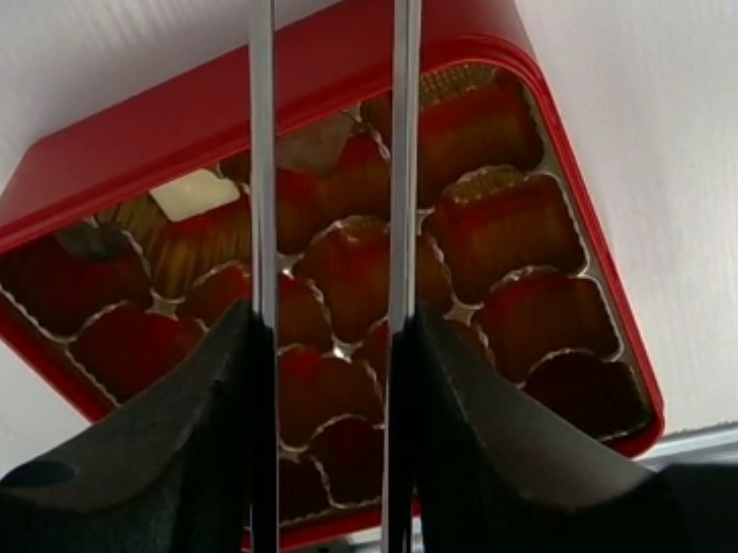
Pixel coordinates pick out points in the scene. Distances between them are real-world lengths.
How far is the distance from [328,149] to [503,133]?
2.21 inches

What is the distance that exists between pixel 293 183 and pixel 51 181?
7.5cm

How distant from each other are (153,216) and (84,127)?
37mm

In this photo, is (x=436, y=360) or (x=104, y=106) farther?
(x=104, y=106)

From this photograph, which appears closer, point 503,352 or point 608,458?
point 608,458

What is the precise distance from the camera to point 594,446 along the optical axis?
83 mm

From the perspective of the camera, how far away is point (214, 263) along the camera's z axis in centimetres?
26.2

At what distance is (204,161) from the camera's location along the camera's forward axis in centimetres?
21.4

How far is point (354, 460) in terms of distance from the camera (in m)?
0.337

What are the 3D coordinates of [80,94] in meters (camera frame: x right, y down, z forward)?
(-0.096, -0.061, 0.259)

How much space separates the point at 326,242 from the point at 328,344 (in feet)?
0.127

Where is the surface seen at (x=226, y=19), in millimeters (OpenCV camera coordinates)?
(-44, -80, 242)

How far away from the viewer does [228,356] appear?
0.110 m

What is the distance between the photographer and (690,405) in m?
0.373

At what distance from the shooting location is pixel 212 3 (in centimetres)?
23.8

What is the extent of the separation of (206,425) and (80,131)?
0.652 feet

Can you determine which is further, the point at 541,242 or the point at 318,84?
the point at 541,242

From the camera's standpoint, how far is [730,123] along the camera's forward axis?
0.887 ft

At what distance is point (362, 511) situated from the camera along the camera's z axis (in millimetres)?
333

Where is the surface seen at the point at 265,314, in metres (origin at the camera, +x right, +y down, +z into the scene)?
(-0.017, 0.006, 0.132)

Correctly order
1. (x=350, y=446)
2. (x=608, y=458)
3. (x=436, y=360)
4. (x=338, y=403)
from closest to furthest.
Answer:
(x=608, y=458), (x=436, y=360), (x=338, y=403), (x=350, y=446)

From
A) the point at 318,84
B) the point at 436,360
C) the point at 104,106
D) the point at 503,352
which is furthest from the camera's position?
the point at 503,352

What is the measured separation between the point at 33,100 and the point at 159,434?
0.211 meters
